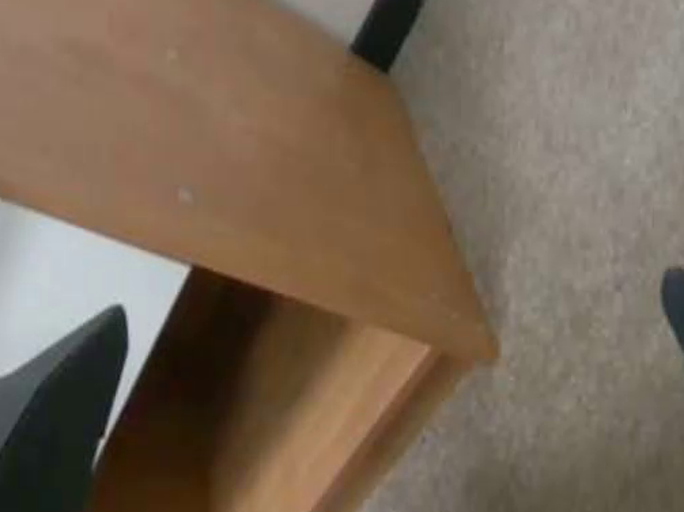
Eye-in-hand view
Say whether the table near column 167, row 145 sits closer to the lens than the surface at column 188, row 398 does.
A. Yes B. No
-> A
